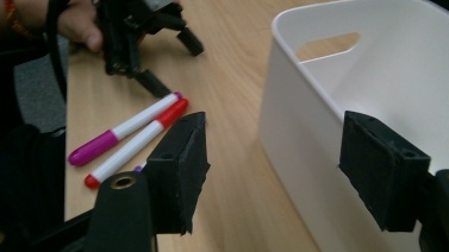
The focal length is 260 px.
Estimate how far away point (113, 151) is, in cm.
27.3
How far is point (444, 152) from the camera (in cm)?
27.2
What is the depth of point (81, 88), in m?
0.324
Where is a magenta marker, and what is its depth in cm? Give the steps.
Position in the image: (86, 152)
Edge pixels: (71, 162), (181, 96)
Size in the image = sqrt((181 - 71)**2 + (162 - 96)**2) = 128 px
Physical size ~ 13.1 cm
Distance = focal length * physical size / size in the image = 260 * 13.1 / 128 = 26.6 cm
